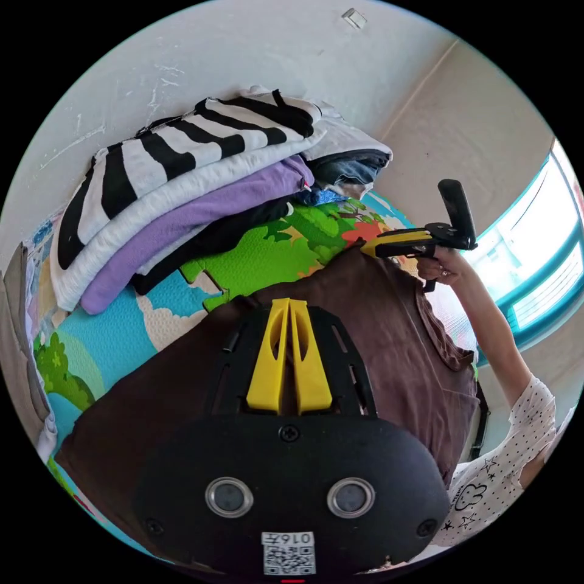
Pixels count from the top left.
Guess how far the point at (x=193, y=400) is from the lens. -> About 163 millimeters.
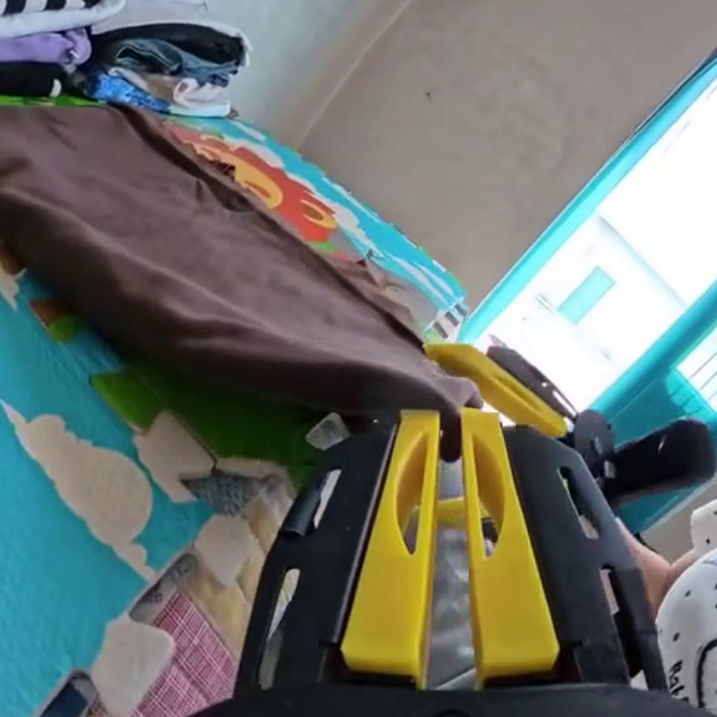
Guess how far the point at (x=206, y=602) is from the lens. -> About 230 millimeters.
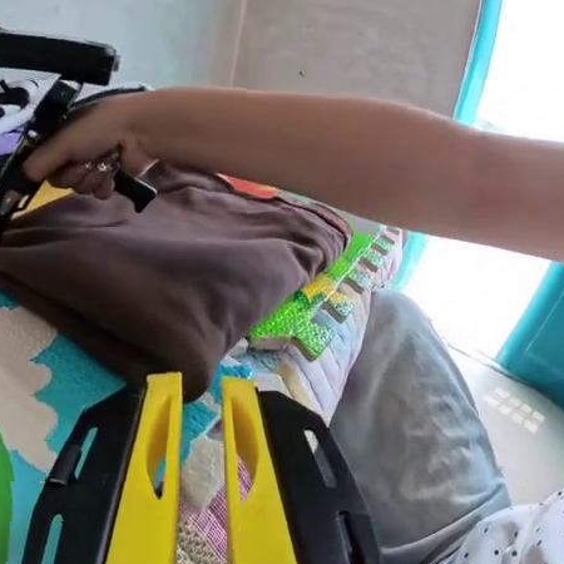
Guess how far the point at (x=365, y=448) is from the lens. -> About 551 millimeters.
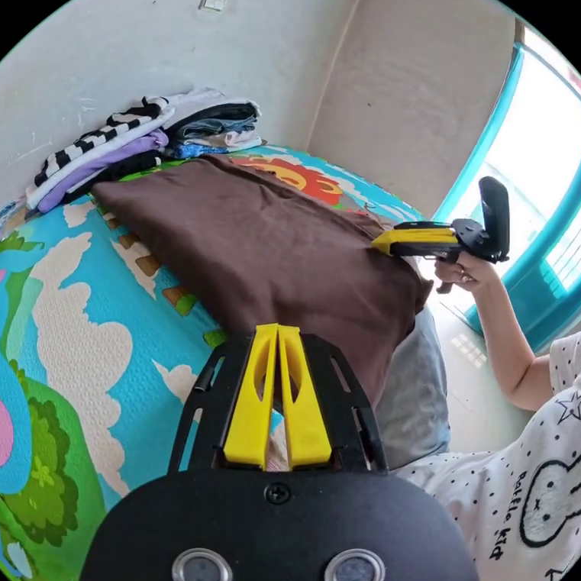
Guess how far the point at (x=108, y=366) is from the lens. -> About 181 millimeters.
